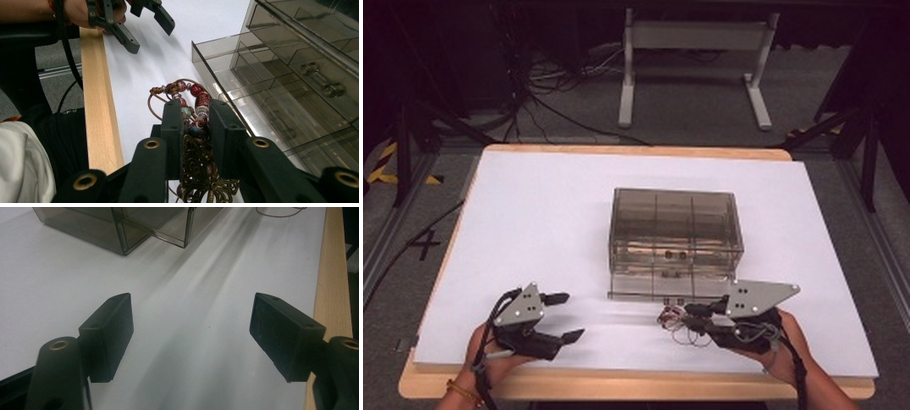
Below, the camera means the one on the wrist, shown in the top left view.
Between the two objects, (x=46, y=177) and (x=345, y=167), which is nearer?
(x=345, y=167)

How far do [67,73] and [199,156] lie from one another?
52.30 inches

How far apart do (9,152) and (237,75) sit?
31.6 centimetres

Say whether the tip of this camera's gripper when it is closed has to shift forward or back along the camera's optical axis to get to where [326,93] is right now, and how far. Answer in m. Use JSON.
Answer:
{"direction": "forward", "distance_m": 0.035}

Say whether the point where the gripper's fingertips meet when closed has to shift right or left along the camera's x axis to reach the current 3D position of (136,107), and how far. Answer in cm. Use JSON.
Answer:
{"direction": "left", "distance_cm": 6.2}

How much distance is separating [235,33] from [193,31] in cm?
8.1

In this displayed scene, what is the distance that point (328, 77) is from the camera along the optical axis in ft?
0.48

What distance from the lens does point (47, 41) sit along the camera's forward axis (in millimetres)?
319

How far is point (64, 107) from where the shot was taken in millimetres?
1031

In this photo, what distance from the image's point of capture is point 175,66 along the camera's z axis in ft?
0.93

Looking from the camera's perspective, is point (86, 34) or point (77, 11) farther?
point (86, 34)

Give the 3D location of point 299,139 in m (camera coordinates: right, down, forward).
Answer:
(0.121, 0.038, 0.184)

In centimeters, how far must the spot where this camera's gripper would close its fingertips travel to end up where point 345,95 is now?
11.9

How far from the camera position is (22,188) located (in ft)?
0.71

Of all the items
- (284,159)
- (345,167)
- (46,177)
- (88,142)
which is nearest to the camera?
(284,159)

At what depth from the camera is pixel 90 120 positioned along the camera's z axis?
24.0 centimetres

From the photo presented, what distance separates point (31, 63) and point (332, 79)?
474 millimetres

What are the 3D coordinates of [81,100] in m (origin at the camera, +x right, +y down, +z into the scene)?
(-0.563, -0.006, 1.059)

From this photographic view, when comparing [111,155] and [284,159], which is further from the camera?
[111,155]

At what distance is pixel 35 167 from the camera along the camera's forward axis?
247 millimetres

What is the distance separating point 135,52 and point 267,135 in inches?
7.65

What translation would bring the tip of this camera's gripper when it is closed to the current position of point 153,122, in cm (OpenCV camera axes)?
(-3.9, 1.8, 10.5)

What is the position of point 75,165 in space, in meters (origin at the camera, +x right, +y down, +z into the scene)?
(-0.160, 0.099, 0.284)

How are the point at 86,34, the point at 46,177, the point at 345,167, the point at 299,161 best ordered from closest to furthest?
the point at 345,167 < the point at 299,161 < the point at 46,177 < the point at 86,34

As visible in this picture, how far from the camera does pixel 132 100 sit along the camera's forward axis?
0.780 feet

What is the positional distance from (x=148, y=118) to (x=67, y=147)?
0.17m

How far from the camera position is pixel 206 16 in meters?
0.39
